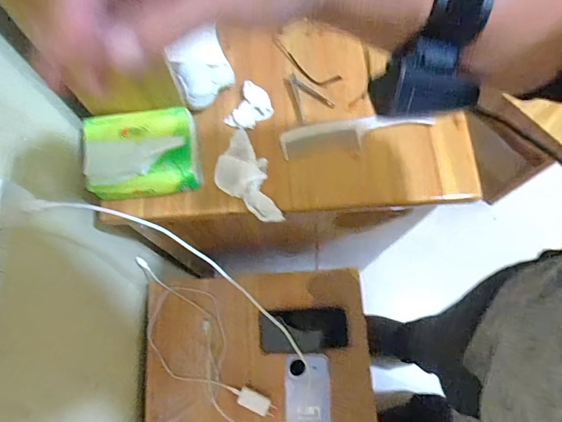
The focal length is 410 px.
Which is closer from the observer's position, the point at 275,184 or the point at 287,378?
the point at 275,184

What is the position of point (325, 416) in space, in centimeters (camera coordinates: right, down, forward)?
(7.7, 35.2, 71.3)

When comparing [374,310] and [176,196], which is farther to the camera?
[374,310]

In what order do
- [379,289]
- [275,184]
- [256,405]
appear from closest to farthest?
1. [275,184]
2. [256,405]
3. [379,289]

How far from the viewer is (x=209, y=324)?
2.508ft

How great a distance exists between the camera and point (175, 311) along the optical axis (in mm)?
766

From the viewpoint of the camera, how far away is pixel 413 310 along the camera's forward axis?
1198mm

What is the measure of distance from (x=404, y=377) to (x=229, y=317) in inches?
26.38

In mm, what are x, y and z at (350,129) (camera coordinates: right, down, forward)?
(97, -113, 577)

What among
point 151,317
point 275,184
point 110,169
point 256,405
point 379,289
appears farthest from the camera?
point 379,289

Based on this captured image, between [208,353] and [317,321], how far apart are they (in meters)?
0.204

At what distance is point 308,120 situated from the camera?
591 mm

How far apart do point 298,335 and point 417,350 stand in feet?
1.320

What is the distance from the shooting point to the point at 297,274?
2.516ft

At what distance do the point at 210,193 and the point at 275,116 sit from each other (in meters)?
0.145

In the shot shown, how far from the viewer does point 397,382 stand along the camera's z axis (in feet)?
3.878

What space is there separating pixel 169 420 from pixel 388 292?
28.76 inches

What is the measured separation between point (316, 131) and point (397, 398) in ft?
3.023

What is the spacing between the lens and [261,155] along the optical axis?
22.62 inches

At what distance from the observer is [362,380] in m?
0.738

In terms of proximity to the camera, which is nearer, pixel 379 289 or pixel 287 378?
pixel 287 378

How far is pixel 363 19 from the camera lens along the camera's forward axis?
0.240 meters

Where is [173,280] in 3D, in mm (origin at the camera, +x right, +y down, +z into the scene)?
(-201, 130, 775)
